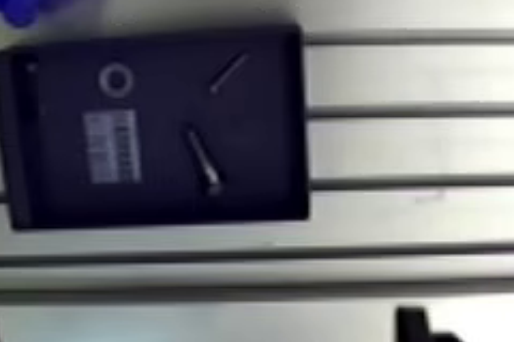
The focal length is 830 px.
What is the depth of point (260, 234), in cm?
57.6
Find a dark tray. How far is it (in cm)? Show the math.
Location: (103, 101)
Edge pixels: (145, 37), (154, 223)
Apparent span = sqrt((154 - 145)^2 + (223 - 37)^2) = 186 px
True span ≈ 12.8 cm
Distance = focal length * true span / apparent span = 830 * 12.8 / 186 = 57.1 cm
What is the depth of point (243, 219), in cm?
54.7
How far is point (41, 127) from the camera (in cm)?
54.0
